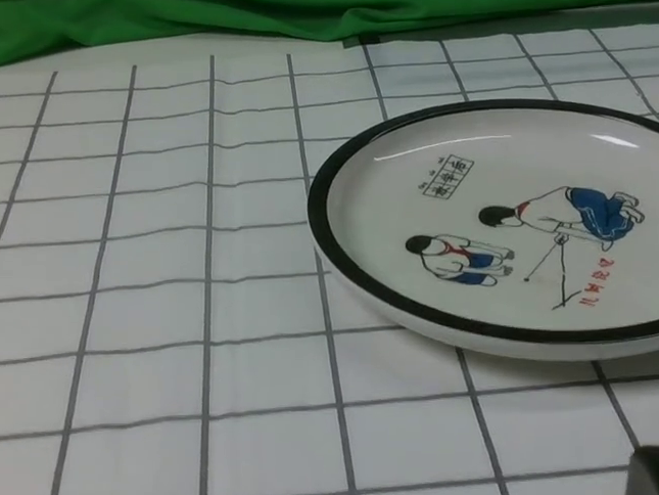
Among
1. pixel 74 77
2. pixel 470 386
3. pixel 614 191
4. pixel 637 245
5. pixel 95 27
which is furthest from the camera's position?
pixel 95 27

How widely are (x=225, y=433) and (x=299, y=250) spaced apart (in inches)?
4.39

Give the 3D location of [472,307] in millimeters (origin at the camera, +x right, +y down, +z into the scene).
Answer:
(56, 23, 358)

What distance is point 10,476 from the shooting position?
11.93 inches

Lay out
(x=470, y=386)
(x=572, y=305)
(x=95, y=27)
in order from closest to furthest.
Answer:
1. (x=470, y=386)
2. (x=572, y=305)
3. (x=95, y=27)

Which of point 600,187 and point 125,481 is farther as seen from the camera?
point 600,187

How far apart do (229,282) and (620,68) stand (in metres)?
0.294

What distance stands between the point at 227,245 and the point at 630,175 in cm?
19.0

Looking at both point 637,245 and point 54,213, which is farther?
point 54,213

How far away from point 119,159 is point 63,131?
5.0cm

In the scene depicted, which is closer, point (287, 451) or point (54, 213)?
point (287, 451)

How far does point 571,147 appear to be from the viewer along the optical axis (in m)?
0.451

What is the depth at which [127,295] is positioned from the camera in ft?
1.254

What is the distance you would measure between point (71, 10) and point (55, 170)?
0.175m

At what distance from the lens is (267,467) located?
30.1 centimetres

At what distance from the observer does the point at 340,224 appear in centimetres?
39.6

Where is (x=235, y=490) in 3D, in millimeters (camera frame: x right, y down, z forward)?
(-30, 78, 294)

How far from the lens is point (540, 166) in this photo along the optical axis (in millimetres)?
443

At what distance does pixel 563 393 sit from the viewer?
0.325 metres

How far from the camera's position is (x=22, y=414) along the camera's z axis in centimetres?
32.6

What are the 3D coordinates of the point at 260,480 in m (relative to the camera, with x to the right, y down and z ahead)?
(-0.022, 0.075, 0.297)

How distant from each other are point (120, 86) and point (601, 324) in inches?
13.09

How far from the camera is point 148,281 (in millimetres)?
390
